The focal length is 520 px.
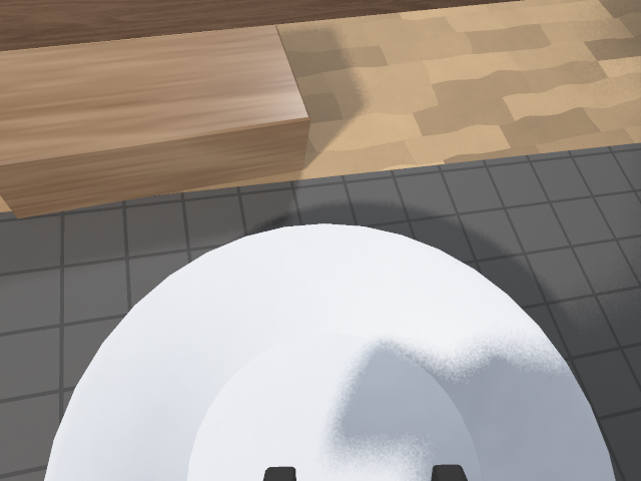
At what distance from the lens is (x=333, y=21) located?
29.8 centimetres

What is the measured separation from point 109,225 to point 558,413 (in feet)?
0.625

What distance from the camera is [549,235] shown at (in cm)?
24.5

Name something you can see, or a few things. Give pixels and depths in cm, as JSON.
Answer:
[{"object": "plate", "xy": [328, 373], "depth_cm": 19.6}, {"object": "block", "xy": [146, 117], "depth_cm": 20.2}]

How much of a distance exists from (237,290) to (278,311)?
0.018 m

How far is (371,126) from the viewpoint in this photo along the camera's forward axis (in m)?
0.263

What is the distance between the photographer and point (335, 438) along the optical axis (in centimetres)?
18.6

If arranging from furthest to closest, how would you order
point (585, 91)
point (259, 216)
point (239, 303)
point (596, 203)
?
point (585, 91), point (596, 203), point (259, 216), point (239, 303)

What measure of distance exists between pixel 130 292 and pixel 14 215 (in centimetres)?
6.1

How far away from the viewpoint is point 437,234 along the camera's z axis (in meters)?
0.237

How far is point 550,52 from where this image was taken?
30.9 cm

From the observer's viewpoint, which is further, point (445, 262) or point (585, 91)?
point (585, 91)

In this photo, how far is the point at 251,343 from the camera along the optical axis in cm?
19.6

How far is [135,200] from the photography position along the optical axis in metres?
0.226

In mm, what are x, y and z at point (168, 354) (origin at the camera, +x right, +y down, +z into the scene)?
(-54, 40, 183)

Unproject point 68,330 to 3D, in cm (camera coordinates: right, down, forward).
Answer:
(-9.5, 3.4, 19.6)

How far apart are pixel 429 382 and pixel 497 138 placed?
139mm
